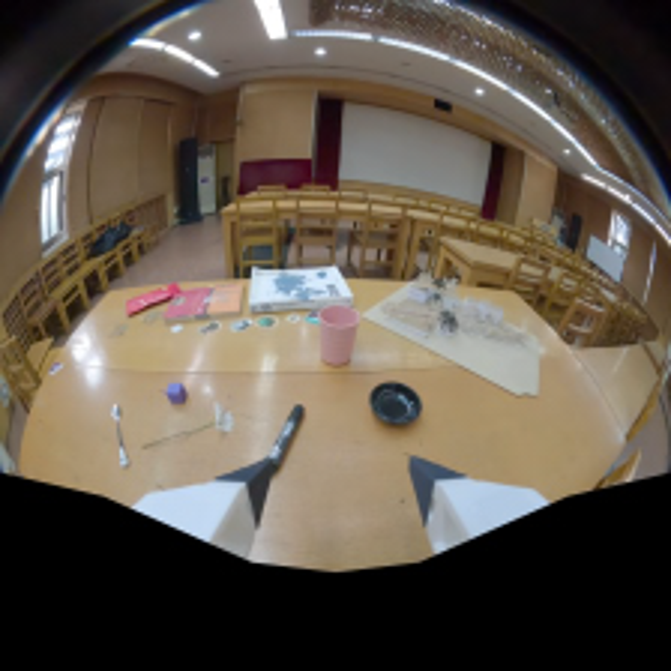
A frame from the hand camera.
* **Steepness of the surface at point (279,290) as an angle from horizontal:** 1°
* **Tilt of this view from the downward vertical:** 53°
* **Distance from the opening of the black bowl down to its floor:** 1.6 centimeters
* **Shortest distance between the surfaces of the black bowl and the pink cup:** 8.9 centimeters
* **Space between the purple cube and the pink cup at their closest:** 27.8 centimeters
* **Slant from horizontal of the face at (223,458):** 0°
